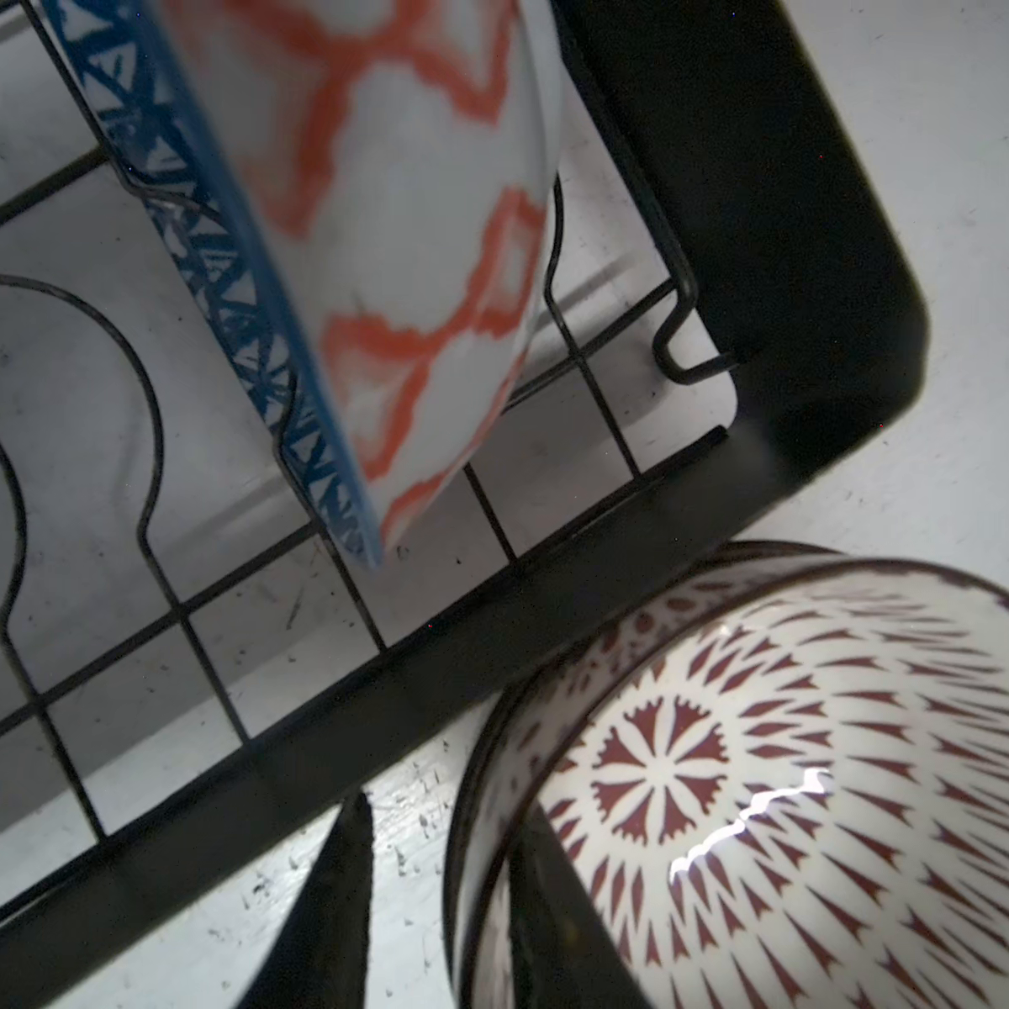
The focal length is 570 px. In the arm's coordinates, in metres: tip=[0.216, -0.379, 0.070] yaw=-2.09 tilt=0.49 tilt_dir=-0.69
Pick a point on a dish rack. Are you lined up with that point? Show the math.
Dish rack: at (694, 78)
Spot straight below the gripper: (410, 699)
Error right in the picture ~ 0.052 m
Error up in the picture ~ 0.125 m
Picture right, in the arm's axes = (cos(yaw), sin(yaw)) = (cos(-2.09), sin(-2.09)) = (-0.496, -0.868)
Picture up, in the arm's axes = (-sin(yaw), cos(yaw)) = (0.868, -0.496)
Move = error right * picture right + error up * picture up = 0.052 * (-0.496, -0.868) + 0.125 * (0.868, -0.496) = (0.083, -0.107) m
New position = tip + move = (0.216, -0.379) + (0.083, -0.107) = (0.299, -0.486) m
Length of the move = sqrt(0.083**2 + (-0.107)**2) = 0.135 m
Lined up (within 0.02 m)? 0.135 >= 0.02, so no
